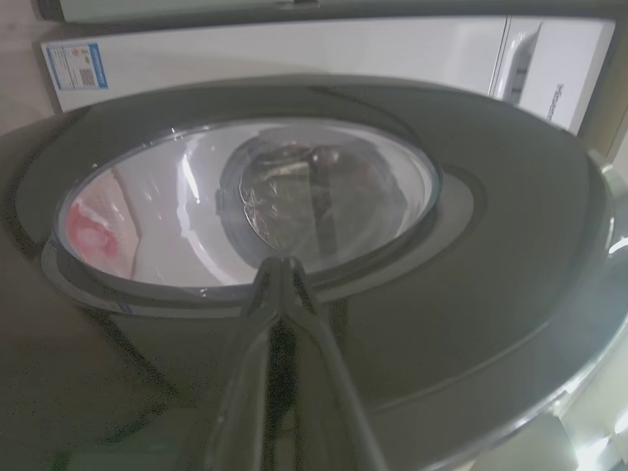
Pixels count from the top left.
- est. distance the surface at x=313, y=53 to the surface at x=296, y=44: 2.5 centimetres
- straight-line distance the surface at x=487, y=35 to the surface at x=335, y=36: 18.2 centimetres
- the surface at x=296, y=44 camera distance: 42.3 centimetres
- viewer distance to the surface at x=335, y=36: 41.2 centimetres
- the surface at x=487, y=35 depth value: 39.9 centimetres
